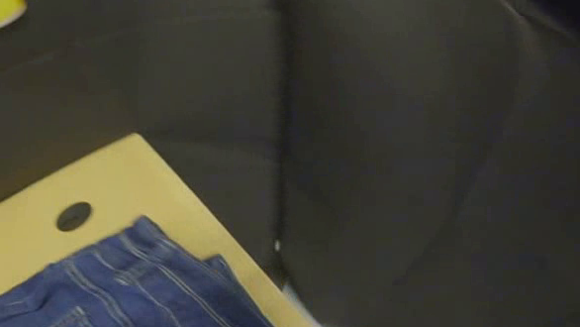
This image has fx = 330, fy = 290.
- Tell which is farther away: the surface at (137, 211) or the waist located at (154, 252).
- the surface at (137, 211)
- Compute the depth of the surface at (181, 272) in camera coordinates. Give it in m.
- 0.219 m
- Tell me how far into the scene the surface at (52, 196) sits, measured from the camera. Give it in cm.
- 30.1 cm
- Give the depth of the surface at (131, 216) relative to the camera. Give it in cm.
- 27.0 cm
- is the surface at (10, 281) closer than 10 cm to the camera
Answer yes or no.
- no
